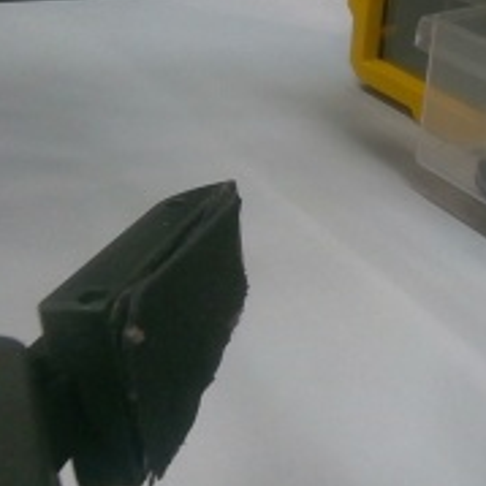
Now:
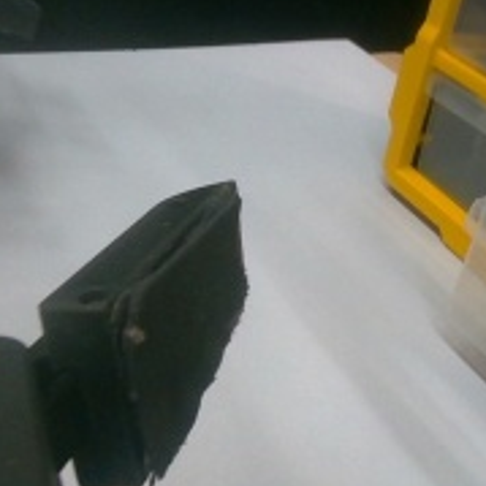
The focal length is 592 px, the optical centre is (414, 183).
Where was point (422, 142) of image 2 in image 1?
[385, 33]
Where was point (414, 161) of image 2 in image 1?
[379, 53]
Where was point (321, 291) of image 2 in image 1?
[295, 165]
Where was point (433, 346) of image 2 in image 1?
[411, 200]
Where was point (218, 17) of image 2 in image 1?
out of view
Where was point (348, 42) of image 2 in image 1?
out of view
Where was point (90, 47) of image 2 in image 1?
out of view
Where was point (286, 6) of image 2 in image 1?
out of view
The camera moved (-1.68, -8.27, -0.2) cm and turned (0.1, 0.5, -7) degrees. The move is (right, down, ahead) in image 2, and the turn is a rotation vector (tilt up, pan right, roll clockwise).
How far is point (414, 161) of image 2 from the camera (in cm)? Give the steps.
Same point in image 1: (379, 53)
Lens distortion: small
Corrected for the turn = (379, 53) rotated by (-0.1, -0.5, 7) degrees = (390, 50)
Parallax in y = 50 - 161 = -111 px
Pixels from centre = 50 - 183 = -133 px
Depth = (focal length * move down - pixels from centre * move ahead) / parallax = (592 * (-8.27) - (-133) * (-0.2)) / (-111) = (-4895.84 - 26.6) / (-111) = -4922.44 / (-111) = 44.3 cm
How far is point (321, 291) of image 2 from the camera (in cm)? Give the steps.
Same point in image 1: (295, 165)
Lens distortion: small
Corrected for the turn = (295, 165) rotated by (-0.1, -0.5, 7) degrees = (293, 151)
Parallax in y = 151 - 291 = -140 px
Pixels from centre = 151 - 183 = -32 px
Depth = (focal length * move down - pixels from centre * move ahead) / parallax = (592 * (-8.27) - (-32) * (-0.2)) / (-140) = (-4895.84 - 6.4) / (-140) = -4902.24 / (-140) = 35.0 cm
